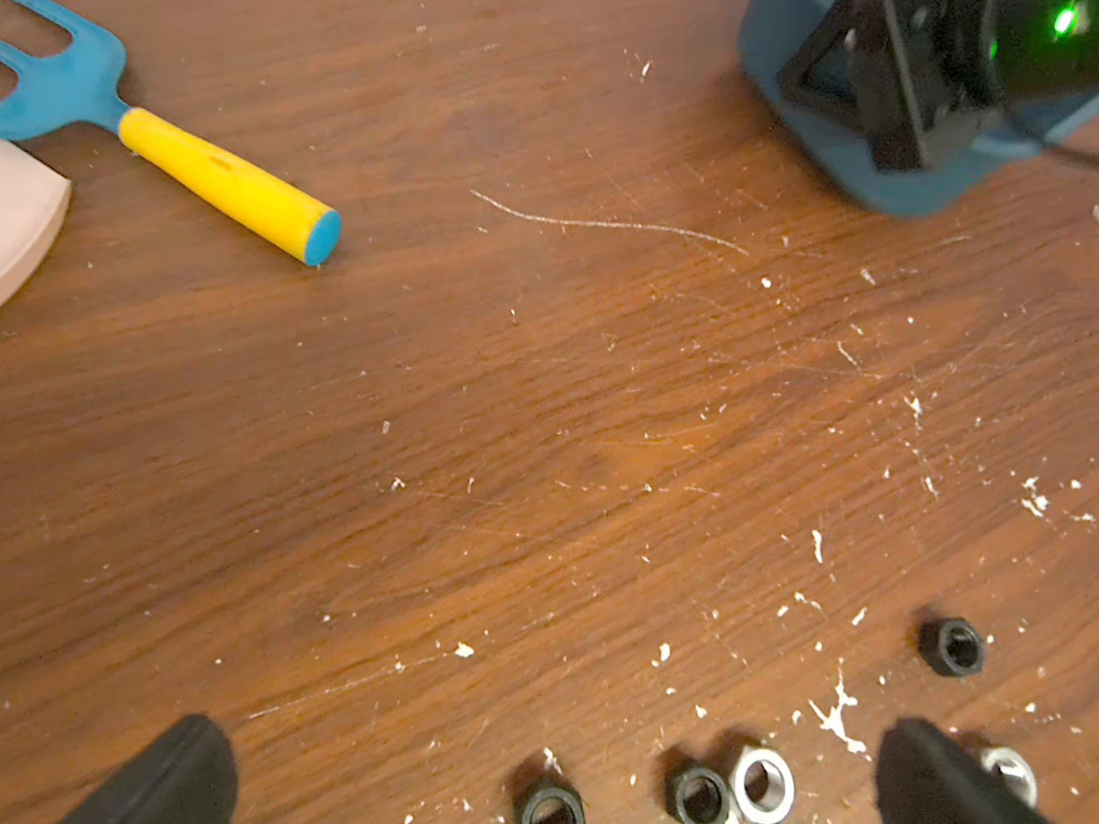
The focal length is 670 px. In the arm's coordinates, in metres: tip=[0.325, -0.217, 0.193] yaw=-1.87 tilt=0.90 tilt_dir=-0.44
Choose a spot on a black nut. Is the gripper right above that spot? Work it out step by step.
Black nut: at (694, 786)
Where the gripper would land: (463, 697)
Gap right in the image ≈ 0.087 m
Gap up in the image ≈ -0.029 m
Image right, in the arm's axes = (cos(yaw), sin(yaw)) = (cos(-1.87), sin(-1.87)) = (-0.295, -0.956)
Image up, in the arm's axes = (-sin(yaw), cos(yaw)) = (0.956, -0.295)
Move = gap right × image right + gap up × image up = 0.087 × (-0.295, -0.956) + (-0.029) × (0.956, -0.295) = (-0.053, -0.075) m
New position = tip + move = (0.325, -0.217) + (-0.053, -0.075) = (0.272, -0.292) m
Distance to move = √((-0.053)² + (-0.075)²) = 0.092 m
Lined up (within 0.02 m)? 0.092 ≥ 0.02, so no
